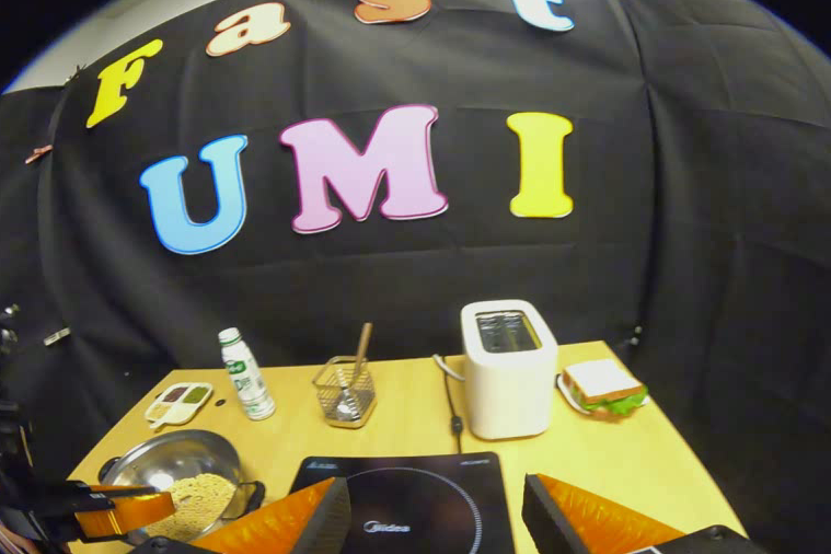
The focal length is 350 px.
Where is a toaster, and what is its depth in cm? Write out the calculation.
Pixel: (510, 343)
Opposite edges: (463, 371), (556, 366)
Span in pixels = √((556 − 463)² + (371 − 366)²) = 93 px
Actual span ≈ 13.0 cm
Distance from the camera = focal length × actual span / span in pixels = 350 × 13.0 / 93 = 48.9 cm
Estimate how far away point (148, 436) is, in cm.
56.4
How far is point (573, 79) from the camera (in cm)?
63.4
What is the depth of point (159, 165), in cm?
60.1
